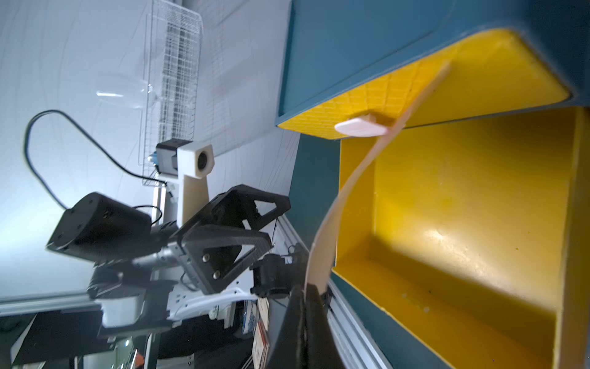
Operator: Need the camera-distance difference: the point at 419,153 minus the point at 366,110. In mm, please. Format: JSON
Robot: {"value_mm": 101}
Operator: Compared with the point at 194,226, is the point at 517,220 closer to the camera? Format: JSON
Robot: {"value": true}
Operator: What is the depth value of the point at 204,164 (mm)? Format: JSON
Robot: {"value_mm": 211}
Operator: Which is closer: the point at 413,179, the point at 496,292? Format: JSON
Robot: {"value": "point at 496,292"}
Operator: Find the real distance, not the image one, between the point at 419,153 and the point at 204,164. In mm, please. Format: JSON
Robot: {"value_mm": 229}
